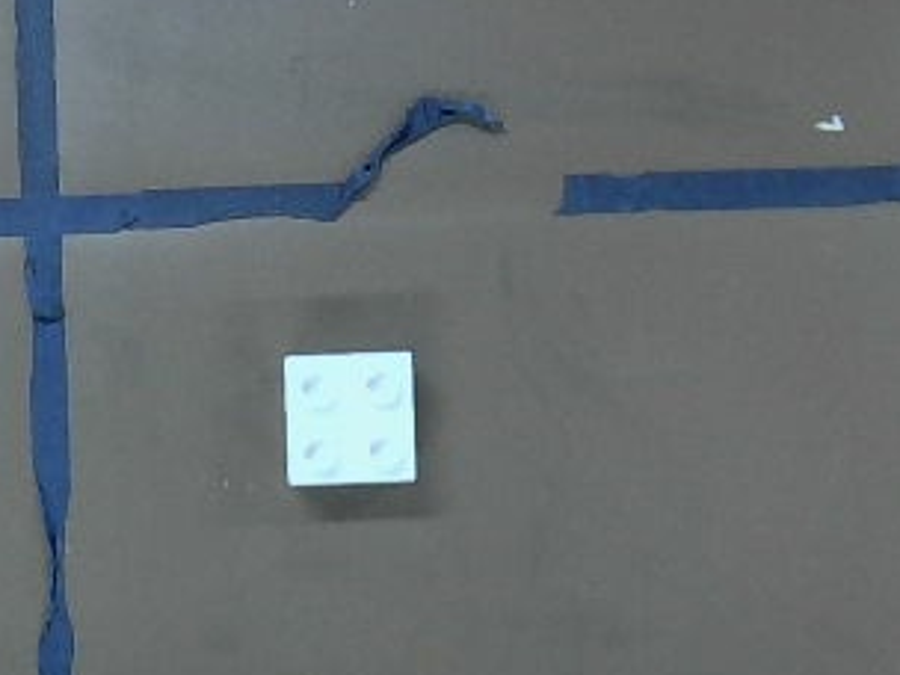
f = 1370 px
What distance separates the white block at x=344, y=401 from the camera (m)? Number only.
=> 0.337
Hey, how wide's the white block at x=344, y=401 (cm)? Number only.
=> 3.1
